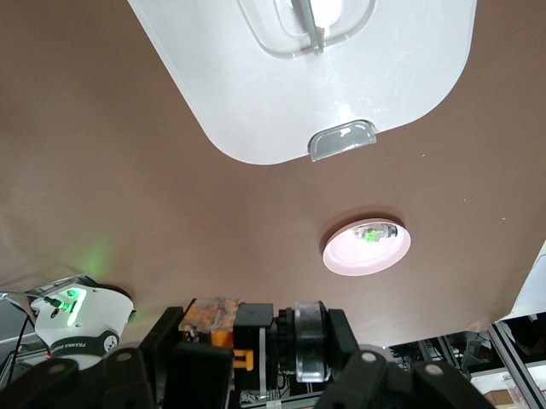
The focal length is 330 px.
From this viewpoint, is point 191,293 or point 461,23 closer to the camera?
point 461,23

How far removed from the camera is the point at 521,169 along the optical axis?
0.584 metres

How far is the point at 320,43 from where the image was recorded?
0.804 feet

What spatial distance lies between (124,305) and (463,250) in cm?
79.5

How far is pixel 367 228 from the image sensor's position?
0.641 meters

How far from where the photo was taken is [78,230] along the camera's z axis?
596mm

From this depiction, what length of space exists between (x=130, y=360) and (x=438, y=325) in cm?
115.8

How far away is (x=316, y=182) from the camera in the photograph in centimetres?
56.5

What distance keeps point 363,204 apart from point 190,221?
0.319 metres

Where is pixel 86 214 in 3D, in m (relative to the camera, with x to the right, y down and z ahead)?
(-0.328, 0.011, 0.569)

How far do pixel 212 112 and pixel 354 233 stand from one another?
1.467ft

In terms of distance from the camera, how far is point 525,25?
40.6 cm

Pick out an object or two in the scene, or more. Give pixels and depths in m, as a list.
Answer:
- switch (255, 328): 0.134 m

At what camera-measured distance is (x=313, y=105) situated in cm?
28.7

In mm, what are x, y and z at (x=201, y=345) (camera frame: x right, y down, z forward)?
(-29, 55, 131)

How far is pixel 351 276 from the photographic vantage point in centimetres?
79.9

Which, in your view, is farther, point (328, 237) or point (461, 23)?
point (328, 237)

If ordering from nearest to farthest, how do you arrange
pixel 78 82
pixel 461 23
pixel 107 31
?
1. pixel 461 23
2. pixel 107 31
3. pixel 78 82
